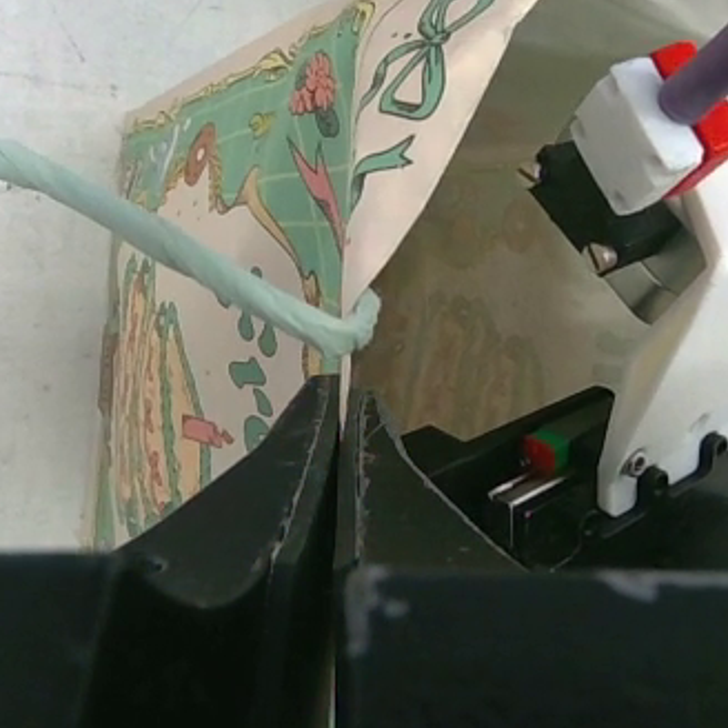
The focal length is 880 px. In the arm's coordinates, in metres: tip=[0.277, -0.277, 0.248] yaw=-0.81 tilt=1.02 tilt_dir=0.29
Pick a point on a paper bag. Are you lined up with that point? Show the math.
Paper bag: pixel (345, 156)
Where the gripper would land if lowered vertically: (233, 376)
Gap right in the image ~ -0.004 m
Gap up in the image ~ 0.041 m
Image right, in the arm's axes = (cos(yaw), sin(yaw)) = (cos(-0.81), sin(-0.81)) = (0.689, -0.724)
Image up, in the arm's axes = (-sin(yaw), cos(yaw)) = (0.724, 0.689)
Move = gap right * image right + gap up * image up = -0.004 * (0.689, -0.724) + 0.041 * (0.724, 0.689) = (0.027, 0.031) m
Goal = tip + move = (0.277, -0.277) + (0.027, 0.031) = (0.304, -0.246) m
Length of the move = sqrt(0.027**2 + 0.031**2) = 0.041 m
Lined up (within 0.02 m)? 0.041 >= 0.02, so no
